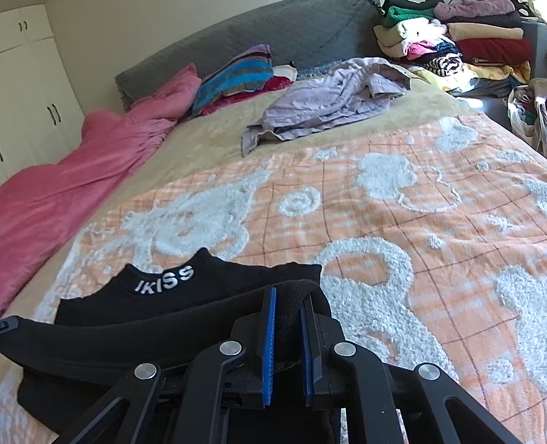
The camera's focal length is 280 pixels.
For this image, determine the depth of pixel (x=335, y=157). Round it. 47cm
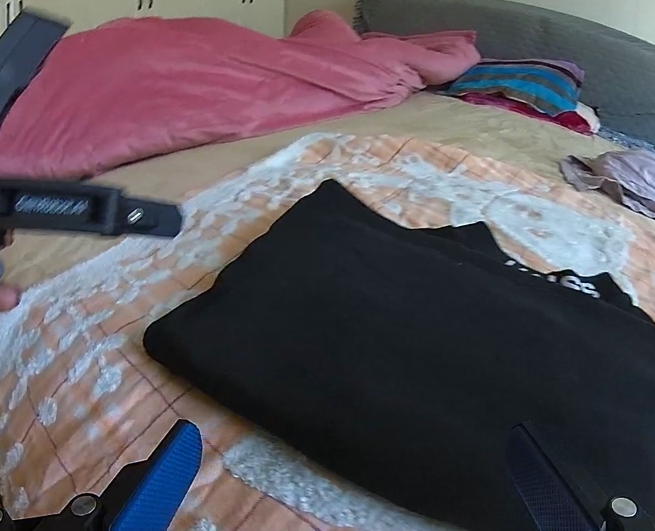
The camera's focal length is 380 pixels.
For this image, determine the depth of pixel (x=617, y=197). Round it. 53cm
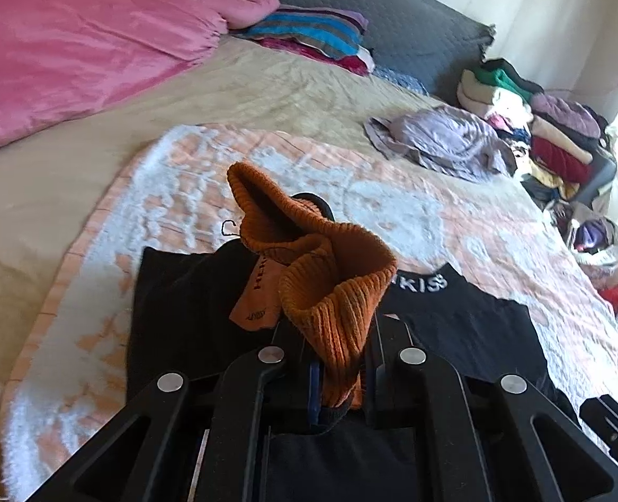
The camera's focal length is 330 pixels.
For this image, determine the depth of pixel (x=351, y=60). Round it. 146cm
